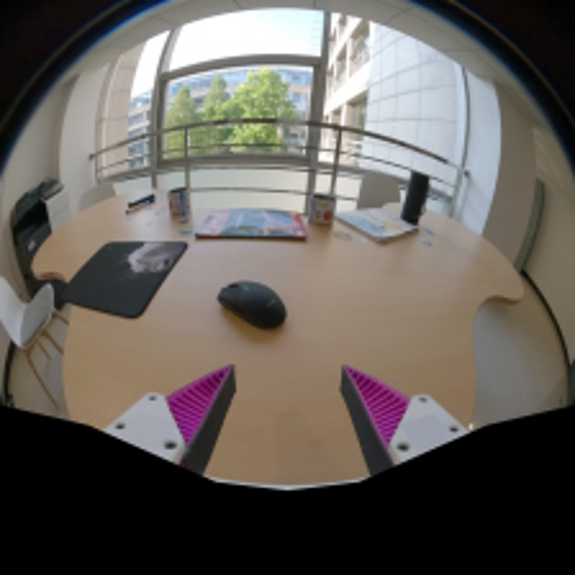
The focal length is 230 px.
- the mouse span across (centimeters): 5.5
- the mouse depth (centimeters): 30.5
